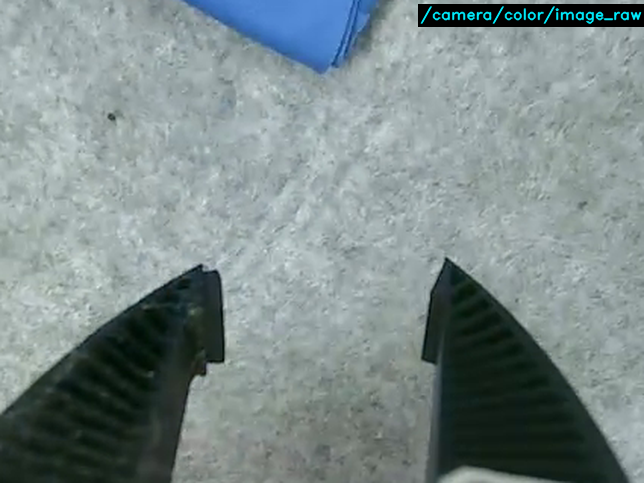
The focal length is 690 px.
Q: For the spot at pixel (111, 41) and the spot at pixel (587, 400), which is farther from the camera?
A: the spot at pixel (587, 400)
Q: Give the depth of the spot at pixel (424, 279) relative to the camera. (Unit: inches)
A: about 9 inches
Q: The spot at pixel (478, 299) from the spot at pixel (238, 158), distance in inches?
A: about 4 inches
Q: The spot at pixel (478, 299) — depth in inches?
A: about 5 inches
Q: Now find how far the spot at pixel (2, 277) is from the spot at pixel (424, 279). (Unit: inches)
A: about 5 inches
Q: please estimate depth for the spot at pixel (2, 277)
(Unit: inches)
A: about 9 inches
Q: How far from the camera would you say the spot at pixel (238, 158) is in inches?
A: about 8 inches
